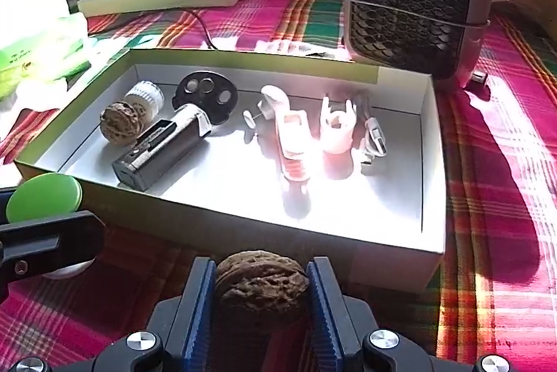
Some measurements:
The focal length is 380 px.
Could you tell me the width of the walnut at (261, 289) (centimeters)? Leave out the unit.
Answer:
2.8
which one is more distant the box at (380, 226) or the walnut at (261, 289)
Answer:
box
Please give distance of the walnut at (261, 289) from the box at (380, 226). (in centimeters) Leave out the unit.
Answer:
10.8
